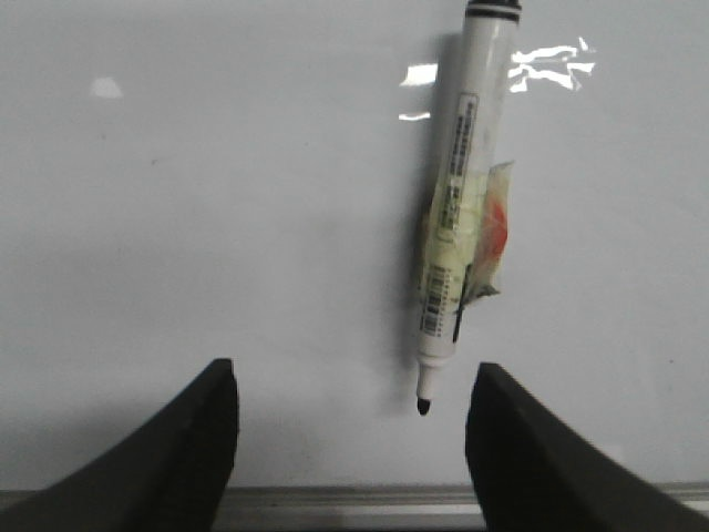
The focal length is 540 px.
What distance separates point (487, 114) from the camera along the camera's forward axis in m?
0.15

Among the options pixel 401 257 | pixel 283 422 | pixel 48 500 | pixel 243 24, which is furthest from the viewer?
pixel 283 422

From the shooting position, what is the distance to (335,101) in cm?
17.6

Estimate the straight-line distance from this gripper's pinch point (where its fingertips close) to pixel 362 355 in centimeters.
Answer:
9.1

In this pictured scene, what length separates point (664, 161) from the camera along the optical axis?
7.21 inches

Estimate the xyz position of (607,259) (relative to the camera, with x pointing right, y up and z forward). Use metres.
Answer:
(0.089, -0.006, 0.195)

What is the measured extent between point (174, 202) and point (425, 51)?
0.316 feet

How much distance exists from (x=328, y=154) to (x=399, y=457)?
0.420 feet

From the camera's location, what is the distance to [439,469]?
0.747 feet

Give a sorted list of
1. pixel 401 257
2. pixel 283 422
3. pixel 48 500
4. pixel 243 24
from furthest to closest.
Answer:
pixel 283 422
pixel 401 257
pixel 243 24
pixel 48 500

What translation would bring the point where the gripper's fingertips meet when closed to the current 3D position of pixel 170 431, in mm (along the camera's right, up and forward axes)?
(-27, 5, -34)

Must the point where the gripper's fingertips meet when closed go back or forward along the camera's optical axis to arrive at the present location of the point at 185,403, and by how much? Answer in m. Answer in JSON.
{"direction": "back", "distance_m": 0.026}

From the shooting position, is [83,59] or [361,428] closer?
[83,59]

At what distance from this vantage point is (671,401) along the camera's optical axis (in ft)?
0.71

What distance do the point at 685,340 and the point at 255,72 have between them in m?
0.18

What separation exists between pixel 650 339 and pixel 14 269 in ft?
0.76

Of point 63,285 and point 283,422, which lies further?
point 283,422

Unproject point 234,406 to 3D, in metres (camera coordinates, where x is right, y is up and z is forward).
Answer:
(-0.024, -0.032, 0.107)

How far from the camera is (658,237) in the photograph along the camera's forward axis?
7.58 inches

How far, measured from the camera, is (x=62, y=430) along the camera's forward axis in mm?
216

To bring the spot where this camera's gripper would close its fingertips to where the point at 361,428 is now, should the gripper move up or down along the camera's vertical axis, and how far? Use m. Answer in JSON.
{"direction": "down", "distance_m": 0.041}

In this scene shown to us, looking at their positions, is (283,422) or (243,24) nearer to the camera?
(243,24)

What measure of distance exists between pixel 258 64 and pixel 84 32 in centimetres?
5.3

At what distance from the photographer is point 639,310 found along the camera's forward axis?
0.20m

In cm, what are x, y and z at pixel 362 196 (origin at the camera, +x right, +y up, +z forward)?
(0.3, 1.6, 18.6)

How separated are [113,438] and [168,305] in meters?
0.06

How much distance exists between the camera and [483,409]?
105 millimetres
